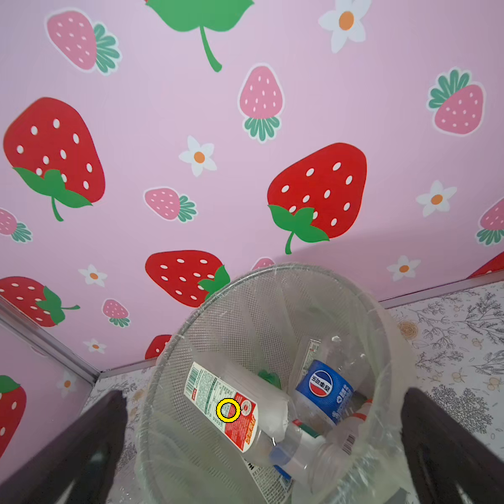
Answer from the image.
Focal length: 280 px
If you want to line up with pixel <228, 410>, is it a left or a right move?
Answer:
left
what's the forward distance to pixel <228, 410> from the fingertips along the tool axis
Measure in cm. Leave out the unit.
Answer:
13.3
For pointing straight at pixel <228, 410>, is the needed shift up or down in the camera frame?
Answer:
down
